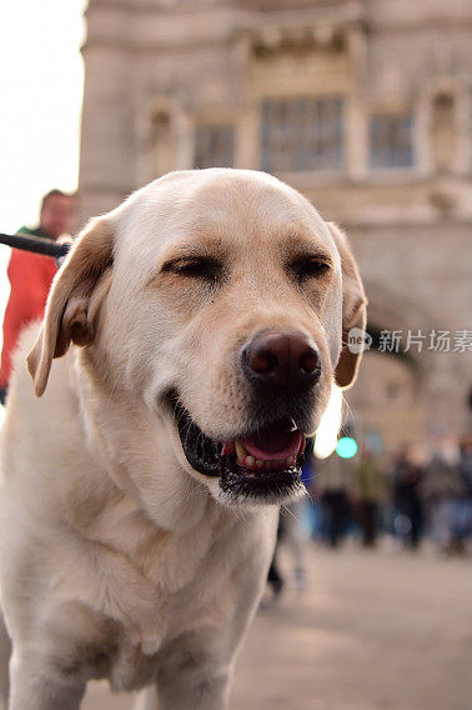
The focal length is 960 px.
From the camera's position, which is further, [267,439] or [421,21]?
[421,21]

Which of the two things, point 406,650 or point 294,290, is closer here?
point 294,290

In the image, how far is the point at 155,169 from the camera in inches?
929

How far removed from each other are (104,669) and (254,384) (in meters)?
0.67

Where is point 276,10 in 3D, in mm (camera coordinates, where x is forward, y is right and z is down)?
(23559, 998, -8468)

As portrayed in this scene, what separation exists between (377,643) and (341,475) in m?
9.43

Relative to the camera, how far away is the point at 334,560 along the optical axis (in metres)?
12.9

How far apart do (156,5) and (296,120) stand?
4835mm

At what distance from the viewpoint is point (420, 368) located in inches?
856

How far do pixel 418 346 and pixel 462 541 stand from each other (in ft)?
39.9

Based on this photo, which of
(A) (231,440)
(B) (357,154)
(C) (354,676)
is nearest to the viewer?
(A) (231,440)

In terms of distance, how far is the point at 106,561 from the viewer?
1713mm

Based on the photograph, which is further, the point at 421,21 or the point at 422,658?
the point at 421,21

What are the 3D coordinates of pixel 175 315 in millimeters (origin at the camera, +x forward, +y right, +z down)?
(1630, -103, -67)

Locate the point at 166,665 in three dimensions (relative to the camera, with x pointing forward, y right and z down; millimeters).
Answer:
(1813, -131, 583)

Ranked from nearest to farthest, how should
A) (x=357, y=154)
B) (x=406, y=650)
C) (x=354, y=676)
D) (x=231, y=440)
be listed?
(x=231, y=440) → (x=354, y=676) → (x=406, y=650) → (x=357, y=154)

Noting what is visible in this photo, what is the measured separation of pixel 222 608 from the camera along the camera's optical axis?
180 cm

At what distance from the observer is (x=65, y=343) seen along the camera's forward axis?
1.74 metres

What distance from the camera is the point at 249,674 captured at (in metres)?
4.37

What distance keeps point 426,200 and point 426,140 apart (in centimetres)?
155

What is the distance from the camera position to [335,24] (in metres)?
22.9

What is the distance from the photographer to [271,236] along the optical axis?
5.46 ft

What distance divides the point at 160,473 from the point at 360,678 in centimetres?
304
